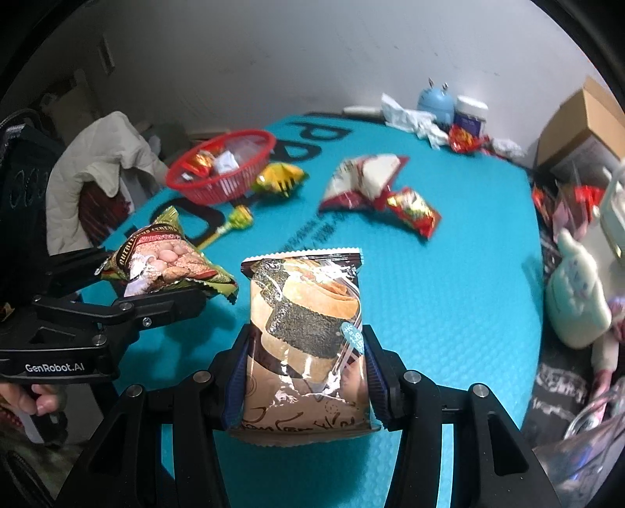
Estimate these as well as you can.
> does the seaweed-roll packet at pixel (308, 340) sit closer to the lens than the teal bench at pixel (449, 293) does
yes
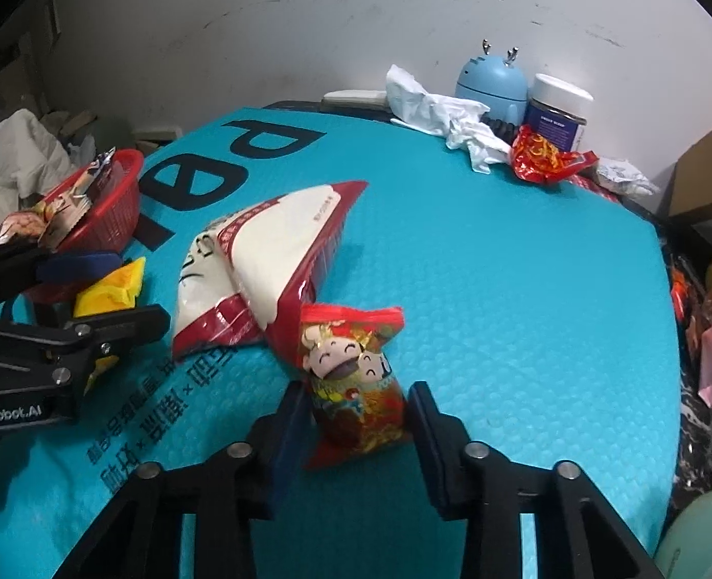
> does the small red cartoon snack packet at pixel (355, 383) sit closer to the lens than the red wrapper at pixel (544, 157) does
yes
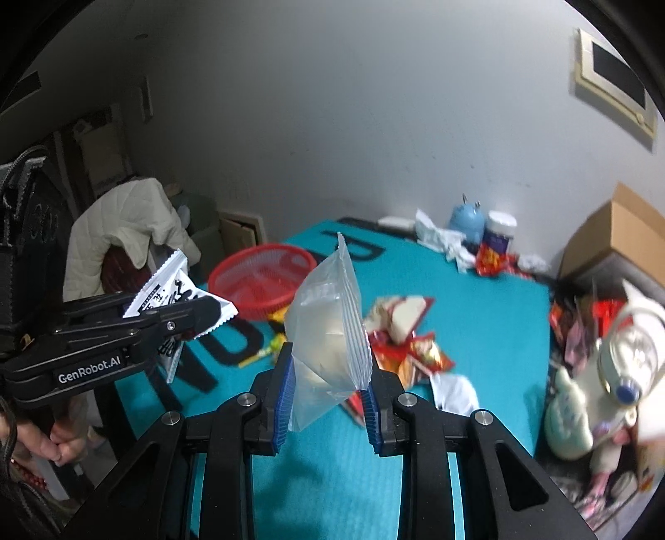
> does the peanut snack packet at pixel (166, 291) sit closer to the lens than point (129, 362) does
no
